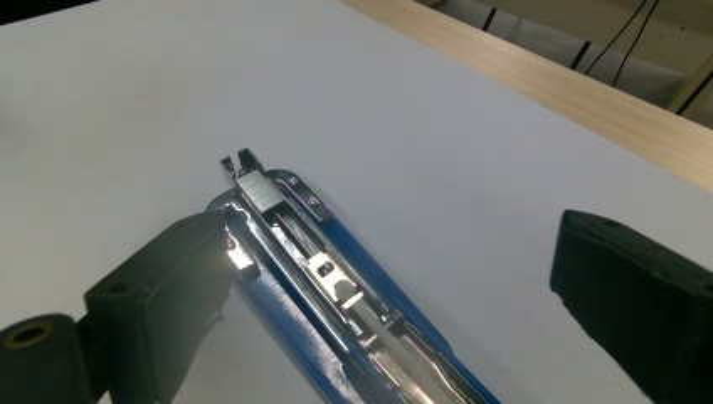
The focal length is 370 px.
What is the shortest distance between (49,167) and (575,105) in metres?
0.38

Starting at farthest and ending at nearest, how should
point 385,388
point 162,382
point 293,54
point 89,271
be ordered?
1. point 293,54
2. point 89,271
3. point 385,388
4. point 162,382

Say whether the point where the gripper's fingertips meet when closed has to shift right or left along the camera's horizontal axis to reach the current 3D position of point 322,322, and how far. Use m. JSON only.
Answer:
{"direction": "left", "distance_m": 0.022}

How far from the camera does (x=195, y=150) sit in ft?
0.75

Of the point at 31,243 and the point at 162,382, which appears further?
the point at 31,243

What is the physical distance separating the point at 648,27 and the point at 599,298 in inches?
52.01

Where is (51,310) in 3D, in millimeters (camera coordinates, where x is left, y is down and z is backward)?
(137, 49, -164)

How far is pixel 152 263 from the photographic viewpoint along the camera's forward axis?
6.6 cm

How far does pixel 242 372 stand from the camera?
14.7 centimetres

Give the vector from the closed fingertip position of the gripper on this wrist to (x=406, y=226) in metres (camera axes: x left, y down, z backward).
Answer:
(-0.018, 0.007, -0.081)

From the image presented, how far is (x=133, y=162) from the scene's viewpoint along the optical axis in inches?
8.78

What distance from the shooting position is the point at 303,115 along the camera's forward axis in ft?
0.83

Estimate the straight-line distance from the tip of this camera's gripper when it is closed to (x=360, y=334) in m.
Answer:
0.04

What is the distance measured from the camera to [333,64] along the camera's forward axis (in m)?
0.29

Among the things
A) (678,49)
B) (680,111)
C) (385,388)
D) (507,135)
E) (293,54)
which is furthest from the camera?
(680,111)

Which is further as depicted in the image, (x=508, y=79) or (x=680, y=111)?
(x=680, y=111)

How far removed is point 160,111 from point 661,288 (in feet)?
0.92

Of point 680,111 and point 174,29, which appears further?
point 680,111

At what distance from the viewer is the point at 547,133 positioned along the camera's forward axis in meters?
0.24

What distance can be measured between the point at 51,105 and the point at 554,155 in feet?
1.13

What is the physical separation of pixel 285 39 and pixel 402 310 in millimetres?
271

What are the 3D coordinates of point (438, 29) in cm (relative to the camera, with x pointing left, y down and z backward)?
(-8.4, -17.6, -37.3)

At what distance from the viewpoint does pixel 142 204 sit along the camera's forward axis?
202 mm

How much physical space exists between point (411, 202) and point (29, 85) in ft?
0.99

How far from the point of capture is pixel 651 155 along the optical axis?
0.843 ft

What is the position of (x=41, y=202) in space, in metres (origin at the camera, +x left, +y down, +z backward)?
(0.176, 0.001, -0.203)

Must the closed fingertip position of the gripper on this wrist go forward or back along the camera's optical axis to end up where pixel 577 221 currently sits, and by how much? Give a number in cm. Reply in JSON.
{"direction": "back", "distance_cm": 2.8}
